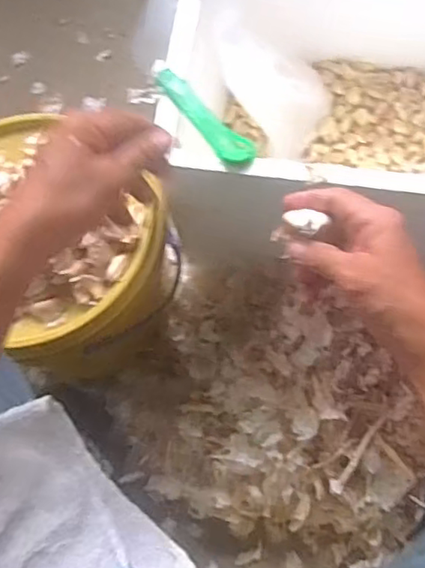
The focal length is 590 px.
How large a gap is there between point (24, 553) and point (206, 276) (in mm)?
535

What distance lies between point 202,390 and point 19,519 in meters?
0.37

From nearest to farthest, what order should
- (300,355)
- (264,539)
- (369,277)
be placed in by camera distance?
(369,277) < (300,355) < (264,539)

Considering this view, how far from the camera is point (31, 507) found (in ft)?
1.39

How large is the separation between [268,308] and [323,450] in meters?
0.20

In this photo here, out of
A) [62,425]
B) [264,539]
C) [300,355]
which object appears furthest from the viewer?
[264,539]

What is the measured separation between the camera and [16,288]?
37.6 cm

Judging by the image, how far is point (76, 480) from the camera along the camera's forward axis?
459 mm

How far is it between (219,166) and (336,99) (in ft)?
1.36

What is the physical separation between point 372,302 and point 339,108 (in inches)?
22.76

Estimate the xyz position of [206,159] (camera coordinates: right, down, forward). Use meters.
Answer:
(-0.005, -0.125, 0.580)

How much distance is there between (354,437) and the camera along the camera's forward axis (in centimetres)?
75.7

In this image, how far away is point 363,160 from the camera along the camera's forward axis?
88.9cm

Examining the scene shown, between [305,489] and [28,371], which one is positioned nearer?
[305,489]

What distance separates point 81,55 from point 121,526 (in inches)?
35.07

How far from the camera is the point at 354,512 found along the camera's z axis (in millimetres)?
770

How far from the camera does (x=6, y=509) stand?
1.354 feet

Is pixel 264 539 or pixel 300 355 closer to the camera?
pixel 300 355

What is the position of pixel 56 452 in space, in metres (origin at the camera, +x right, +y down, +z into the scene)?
(-0.113, 0.122, 0.461)

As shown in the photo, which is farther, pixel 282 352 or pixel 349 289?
pixel 282 352

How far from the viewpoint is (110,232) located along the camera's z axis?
2.059ft

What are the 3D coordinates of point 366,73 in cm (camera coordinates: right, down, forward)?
(25.0, -34.0, 90.8)

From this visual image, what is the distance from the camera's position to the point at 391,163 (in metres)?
0.88
